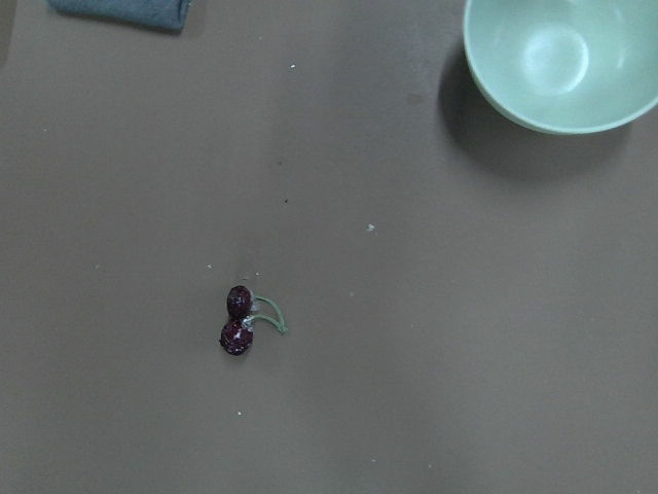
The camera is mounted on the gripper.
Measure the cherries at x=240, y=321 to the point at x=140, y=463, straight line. I'd say 14.9 cm.
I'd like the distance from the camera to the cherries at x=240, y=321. The cherries at x=240, y=321 sits about 35.5 cm away.
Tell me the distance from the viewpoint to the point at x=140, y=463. Approximately 38.2 cm.
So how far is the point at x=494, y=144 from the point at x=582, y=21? Roughly 10.1 cm.
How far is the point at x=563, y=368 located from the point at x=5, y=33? Roughly 51.8 cm.
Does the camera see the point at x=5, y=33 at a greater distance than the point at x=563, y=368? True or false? true
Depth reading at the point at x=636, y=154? Maybe 33.2 cm.
